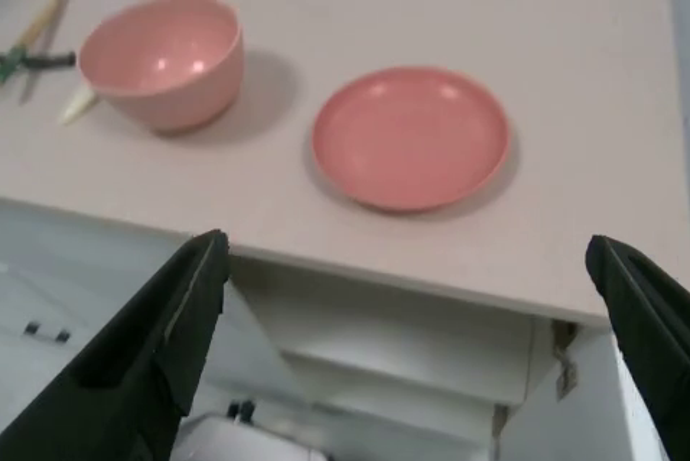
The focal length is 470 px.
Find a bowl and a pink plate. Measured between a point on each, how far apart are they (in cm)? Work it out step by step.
Bowl: at (162, 55), depth: about 48.1 cm
Pink plate: at (412, 129), depth: about 45.9 cm
Difference in the image plane: about 26.7 cm
Depth difference = 48.1 - 45.9 = 2.2 cm
Straight-line distance = sqrt(difference in the image plane^2 + depth difference^2) = sqrt(26.7^2 + 2.2^2) = 26.8 cm
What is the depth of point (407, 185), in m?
0.423
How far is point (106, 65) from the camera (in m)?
0.446
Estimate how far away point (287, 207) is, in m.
0.412
